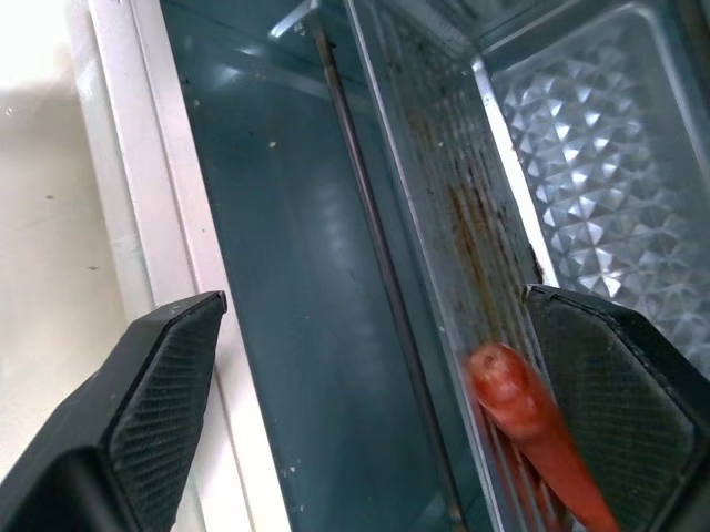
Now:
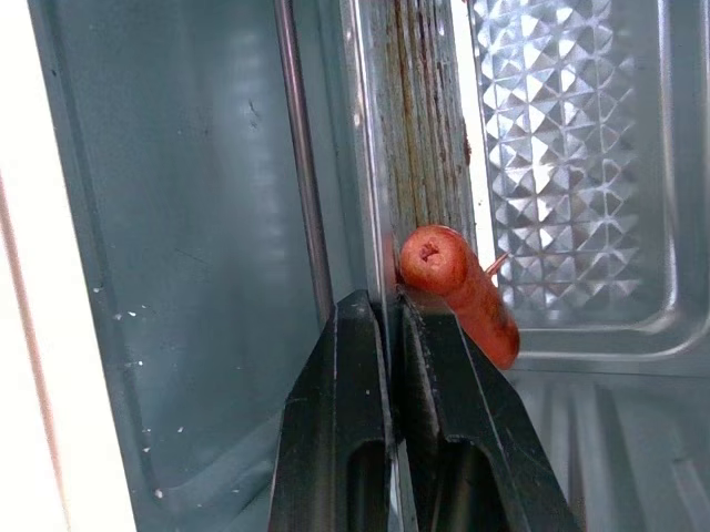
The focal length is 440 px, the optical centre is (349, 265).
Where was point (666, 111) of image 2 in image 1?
out of view
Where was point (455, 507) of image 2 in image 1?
on the gripper
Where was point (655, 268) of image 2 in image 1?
out of view
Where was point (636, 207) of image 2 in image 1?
out of view
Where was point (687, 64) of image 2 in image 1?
out of view
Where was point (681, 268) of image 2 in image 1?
out of view
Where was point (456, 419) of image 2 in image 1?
on the gripper
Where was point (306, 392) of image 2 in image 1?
on the gripper
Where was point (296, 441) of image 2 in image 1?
on the gripper
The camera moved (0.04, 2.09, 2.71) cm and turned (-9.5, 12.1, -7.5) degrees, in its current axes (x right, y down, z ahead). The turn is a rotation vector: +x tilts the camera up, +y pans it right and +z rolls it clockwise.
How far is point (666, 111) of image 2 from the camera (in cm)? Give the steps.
In image 1: out of view, so can't triangulate
Estimated depth ≈ 21.8 cm
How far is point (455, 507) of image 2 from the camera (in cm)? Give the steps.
In image 1: it moves with the camera, so can't triangulate
Estimated depth ≈ 6.0 cm
